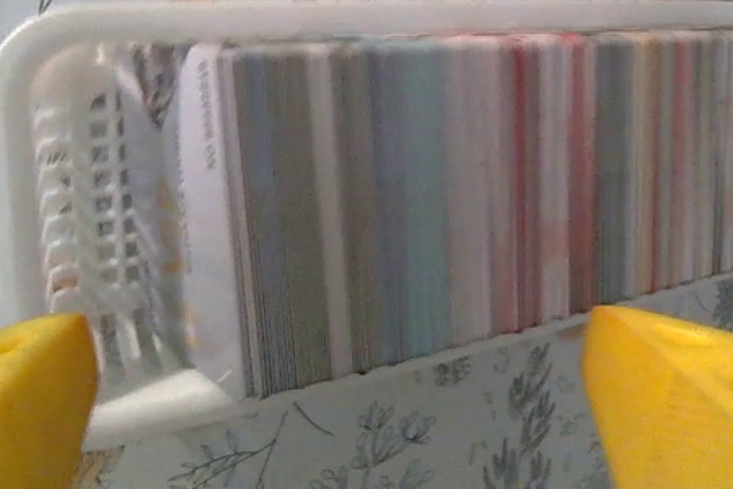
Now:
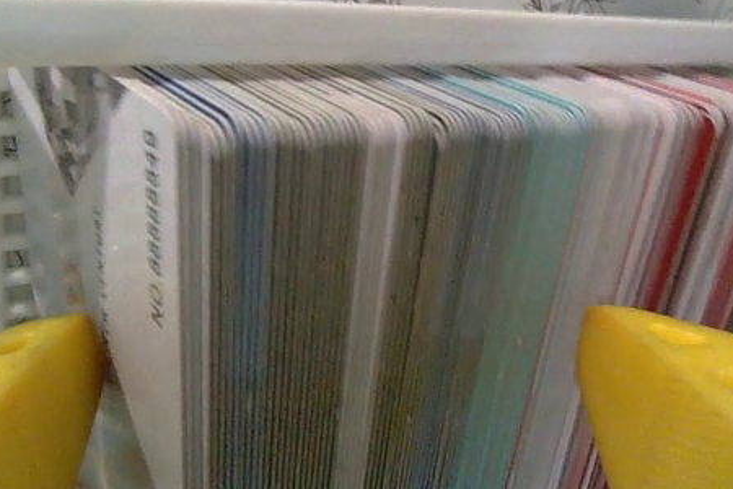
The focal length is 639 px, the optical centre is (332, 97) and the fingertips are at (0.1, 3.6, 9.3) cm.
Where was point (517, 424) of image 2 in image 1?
[443, 252]
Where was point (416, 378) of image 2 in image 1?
[365, 204]
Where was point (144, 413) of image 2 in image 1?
[207, 232]
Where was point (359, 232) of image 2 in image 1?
[311, 104]
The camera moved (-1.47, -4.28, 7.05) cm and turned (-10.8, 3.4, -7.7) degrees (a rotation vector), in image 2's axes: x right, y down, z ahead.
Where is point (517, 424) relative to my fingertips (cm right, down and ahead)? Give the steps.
Same point in image 1: (443, 252)
Lens distortion: small
With the camera's turn undone = (443, 252) rotated by (10.8, -3.4, 7.7) degrees = (389, 139)
Parallax in y = 139 − 424 = -285 px
Pixels from centre = 139 − 97 = 42 px
Depth = (focal length × move down − pixels from centre × move ahead) / parallax = (639 × (-4.28) − 42 × 7.05) / (-285) = (-2734.92 − 296.1) / (-285) = -3031.02 / (-285) = 10.6 cm
Right of the camera = (x − centre x) × depth / focal length = (517 − 332) × 10.6 / 639 = 3.1 cm
Down from the camera = (y − centre y) × depth / focal length = (424 − 97) × 10.6 / 639 = 5.4 cm
Offset = (right, down, depth) − fingertips = (3.1, 5.4, 10.6) − (0.1, 3.6, 9.3) = (3.0, 1.8, 1.3) cm
Would closing now pinch that exact spot? no
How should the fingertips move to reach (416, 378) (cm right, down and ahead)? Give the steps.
Same point in image 1: (365, 204)
Lens distortion: small
With the camera's turn undone = (365, 204) rotated by (10.8, -3.4, 7.7) degrees = (320, 84)
Parallax in y = 84 − 378 = -294 px
Pixels from centre = 84 − 97 = -13 px
Depth = (focal length × move down − pixels from centre × move ahead) / parallax = (639 × (-4.28) − (-13) × 7.05) / (-294) = (-2734.92 − (-91.65)) / (-294) = -2643.27 / (-294) = 9.0 cm
Right of the camera = (x − centre x) × depth / focal length = (416 − 332) × 9.0 / 639 = 1.2 cm
Down from the camera = (y − centre y) × depth / focal length = (378 − 97) × 9.0 / 639 = 4.0 cm
Offset = (right, down, depth) − fingertips = (1.2, 4.0, 9.0) − (0.1, 3.6, 9.3) = (1.1, 0.4, -0.3) cm
Would closing now pinch that exact spot? yes
